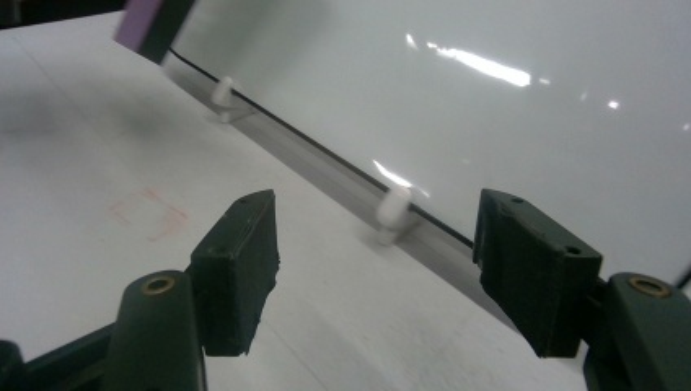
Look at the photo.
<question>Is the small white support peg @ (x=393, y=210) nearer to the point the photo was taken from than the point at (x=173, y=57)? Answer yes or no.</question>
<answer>Yes.</answer>
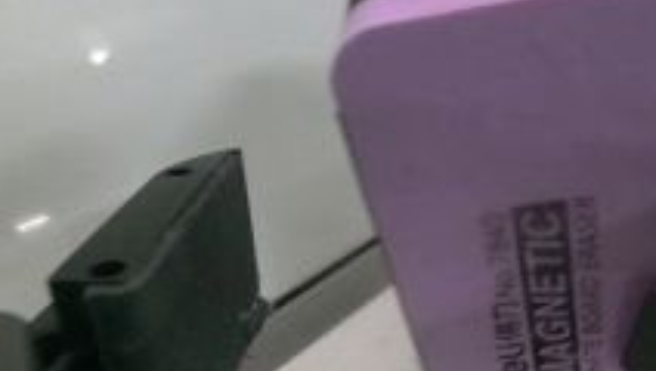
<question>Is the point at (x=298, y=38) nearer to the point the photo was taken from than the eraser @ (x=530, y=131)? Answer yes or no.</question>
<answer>No.</answer>
